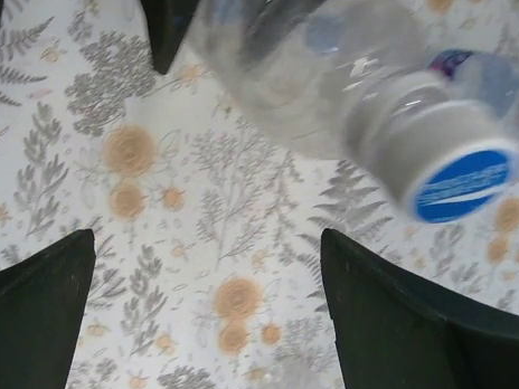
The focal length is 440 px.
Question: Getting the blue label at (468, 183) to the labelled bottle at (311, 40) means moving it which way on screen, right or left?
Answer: Left

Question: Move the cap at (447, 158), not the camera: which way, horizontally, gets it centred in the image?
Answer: Left

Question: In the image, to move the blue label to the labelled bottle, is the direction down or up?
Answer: Up

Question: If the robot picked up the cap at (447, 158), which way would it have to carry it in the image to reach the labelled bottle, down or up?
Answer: Up

